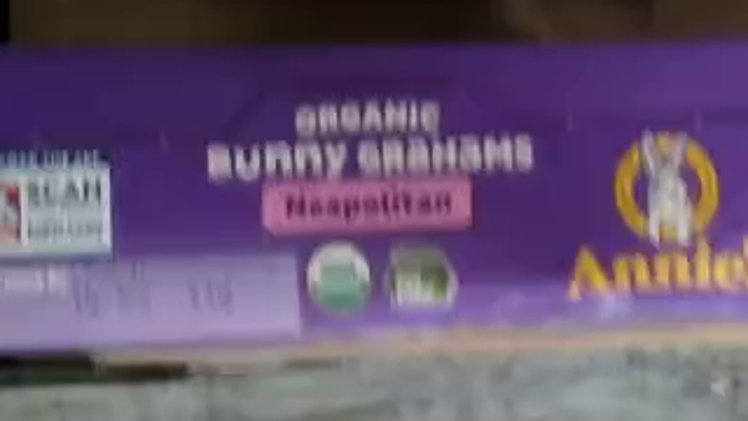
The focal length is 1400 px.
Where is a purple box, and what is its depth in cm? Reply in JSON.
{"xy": [132, 199], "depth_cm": 21.4}
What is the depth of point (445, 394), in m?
0.48
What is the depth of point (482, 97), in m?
0.21
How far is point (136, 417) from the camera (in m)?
0.49
